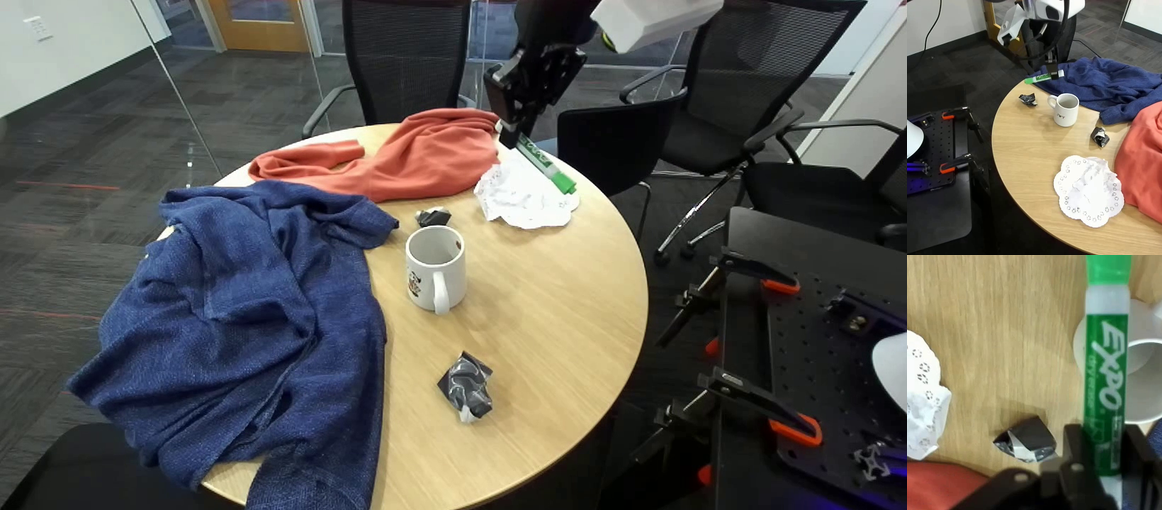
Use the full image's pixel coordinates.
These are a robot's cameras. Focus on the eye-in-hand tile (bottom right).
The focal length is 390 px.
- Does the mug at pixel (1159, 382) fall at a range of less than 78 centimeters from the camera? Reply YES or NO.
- YES
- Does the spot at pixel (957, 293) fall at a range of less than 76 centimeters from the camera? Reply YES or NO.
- YES
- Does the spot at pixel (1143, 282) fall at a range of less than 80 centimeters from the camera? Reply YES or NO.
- YES
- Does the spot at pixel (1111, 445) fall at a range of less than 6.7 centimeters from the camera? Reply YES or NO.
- NO
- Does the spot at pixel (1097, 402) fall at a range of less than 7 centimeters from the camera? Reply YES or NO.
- NO
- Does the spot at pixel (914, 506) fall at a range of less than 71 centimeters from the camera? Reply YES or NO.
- YES
